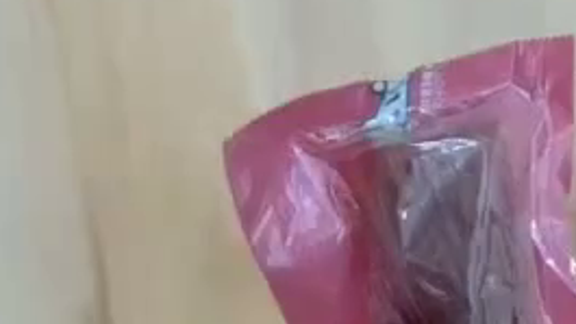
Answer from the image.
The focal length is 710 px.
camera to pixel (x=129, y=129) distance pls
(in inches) 7.4 inches.
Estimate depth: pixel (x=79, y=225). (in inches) 7.4 inches.
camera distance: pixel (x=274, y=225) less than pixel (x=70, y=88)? Yes.
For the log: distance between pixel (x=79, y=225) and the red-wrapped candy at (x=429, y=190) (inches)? 4.3 inches.
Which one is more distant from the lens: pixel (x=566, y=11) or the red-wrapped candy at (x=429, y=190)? Pixel (x=566, y=11).
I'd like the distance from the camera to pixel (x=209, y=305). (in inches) 7.1 inches.
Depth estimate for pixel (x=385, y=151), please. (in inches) 4.4 inches.
